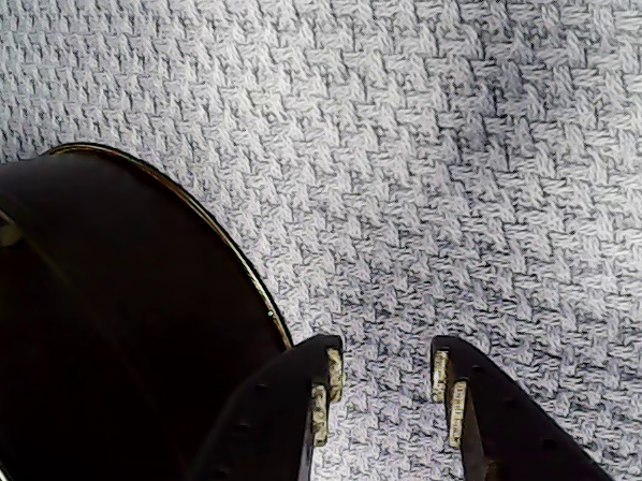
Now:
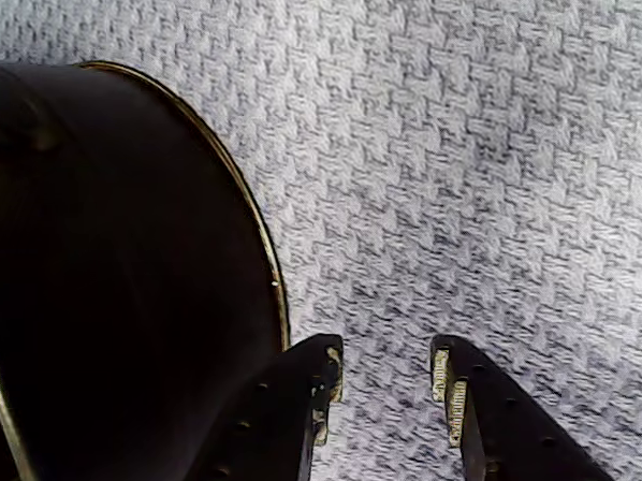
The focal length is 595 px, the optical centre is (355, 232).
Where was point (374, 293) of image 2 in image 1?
[361, 301]
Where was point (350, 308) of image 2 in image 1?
[344, 320]
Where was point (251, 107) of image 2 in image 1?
[203, 152]
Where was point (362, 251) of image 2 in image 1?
[338, 263]
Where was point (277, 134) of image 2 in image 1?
[233, 172]
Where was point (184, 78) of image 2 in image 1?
[139, 141]
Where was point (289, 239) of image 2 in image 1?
[272, 268]
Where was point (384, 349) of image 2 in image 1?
[386, 352]
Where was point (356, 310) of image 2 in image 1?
[350, 321]
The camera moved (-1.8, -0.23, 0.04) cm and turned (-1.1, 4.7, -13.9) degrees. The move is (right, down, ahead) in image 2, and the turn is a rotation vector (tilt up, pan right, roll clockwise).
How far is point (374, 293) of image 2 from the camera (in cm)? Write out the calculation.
Same point in image 1: (361, 301)
Lens distortion: small
Without the rotation = (361, 301) rotated by (1.1, -4.7, 13.9) degrees = (297, 283)
Parallax in x = 297 − 374 = -77 px
Pixels from centre = 297 − 355 = -58 px
Depth = (focal length × move right − pixels from centre × move ahead) / parallax = (595 × (-1.8) − (-58) × 0.04) / (-77) = (-1071 − (-2.32)) / (-77) = -1068.68 / (-77) = 13.9 cm
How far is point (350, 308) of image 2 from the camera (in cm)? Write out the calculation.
Same point in image 1: (344, 320)
Lens distortion: small
Without the rotation = (344, 320) rotated by (1.1, -4.7, 13.9) degrees = (276, 298)
Parallax in x = 276 − 350 = -74 px
Pixels from centre = 276 − 355 = -79 px
Depth = (focal length × move right − pixels from centre × move ahead) / parallax = (595 × (-1.8) − (-79) × 0.04) / (-74) = (-1071 − (-3.16)) / (-74) = -1067.84 / (-74) = 14.4 cm
